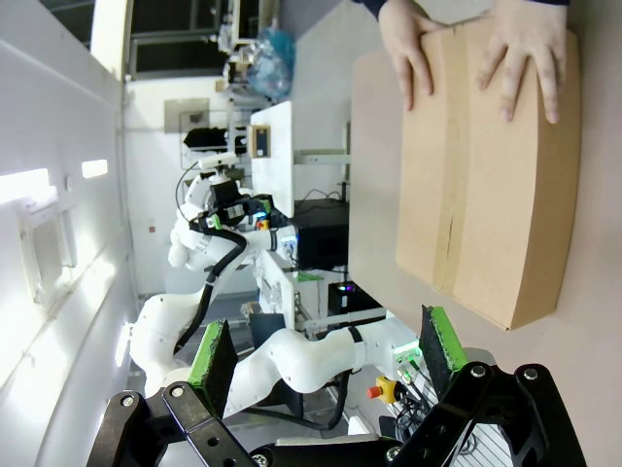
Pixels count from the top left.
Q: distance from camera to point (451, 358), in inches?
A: 4.2in.
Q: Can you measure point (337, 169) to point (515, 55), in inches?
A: 102.7in.
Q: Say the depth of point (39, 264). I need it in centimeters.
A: 216.4cm.
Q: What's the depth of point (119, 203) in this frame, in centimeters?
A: 477.2cm.
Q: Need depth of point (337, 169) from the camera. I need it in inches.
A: 112.0in.
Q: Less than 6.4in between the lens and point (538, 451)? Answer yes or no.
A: Yes.
